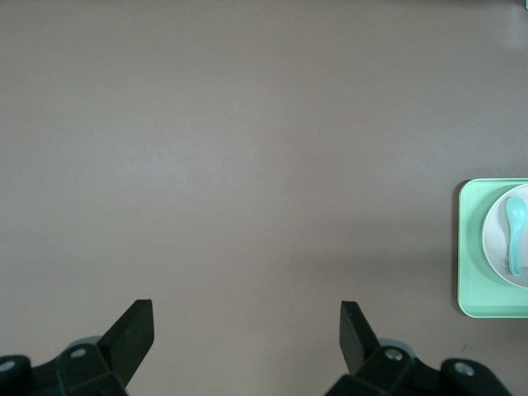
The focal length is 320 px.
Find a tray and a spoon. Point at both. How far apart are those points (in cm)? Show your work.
Tray: at (472, 248), depth ~ 61.0 cm
Spoon: at (516, 232), depth ~ 59.5 cm
Offset in the image plane ~ 8.0 cm
Depth offset = 61.0 - 59.5 = 1.5 cm
Total distance = sqrt(offset in the image plane**2 + depth offset**2) = sqrt(8.0**2 + 1.5**2) = 8.1 cm
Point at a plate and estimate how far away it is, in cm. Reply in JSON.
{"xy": [495, 239], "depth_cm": 60.2}
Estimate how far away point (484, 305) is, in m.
0.613
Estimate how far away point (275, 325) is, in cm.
62.9
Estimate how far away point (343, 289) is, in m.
0.623
